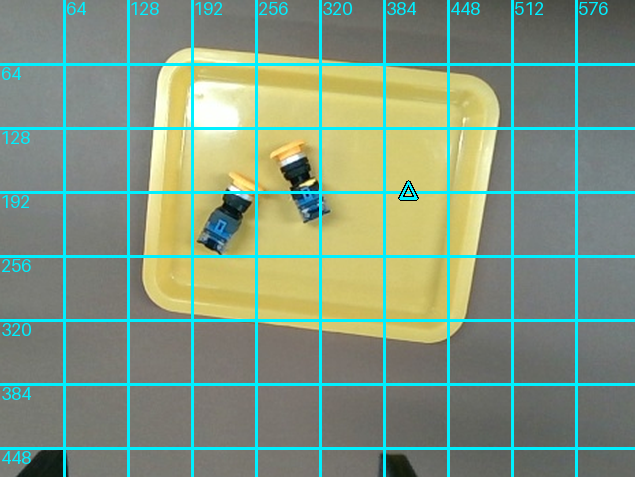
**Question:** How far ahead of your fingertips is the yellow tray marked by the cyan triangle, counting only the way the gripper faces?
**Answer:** 396mm ahead.

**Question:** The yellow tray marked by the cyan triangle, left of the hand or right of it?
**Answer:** Right!

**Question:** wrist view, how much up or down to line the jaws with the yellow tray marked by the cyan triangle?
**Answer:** Shift 99mm up to line up.

